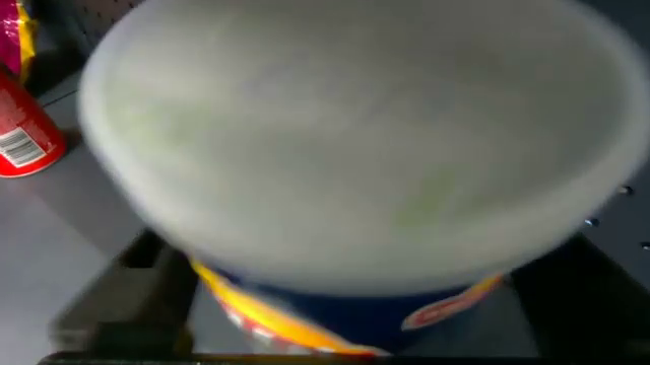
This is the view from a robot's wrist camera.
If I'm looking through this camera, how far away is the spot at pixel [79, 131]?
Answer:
about 35.5 centimetres
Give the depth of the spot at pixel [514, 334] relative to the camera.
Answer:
about 22.4 centimetres
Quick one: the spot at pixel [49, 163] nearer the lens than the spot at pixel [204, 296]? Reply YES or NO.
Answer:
NO
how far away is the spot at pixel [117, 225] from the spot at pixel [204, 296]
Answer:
about 10.8 centimetres
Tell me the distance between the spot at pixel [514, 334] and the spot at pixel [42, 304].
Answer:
about 32.6 centimetres
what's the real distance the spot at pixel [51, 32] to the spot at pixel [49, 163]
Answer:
about 19.8 centimetres
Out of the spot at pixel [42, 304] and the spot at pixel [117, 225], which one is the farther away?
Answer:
the spot at pixel [117, 225]
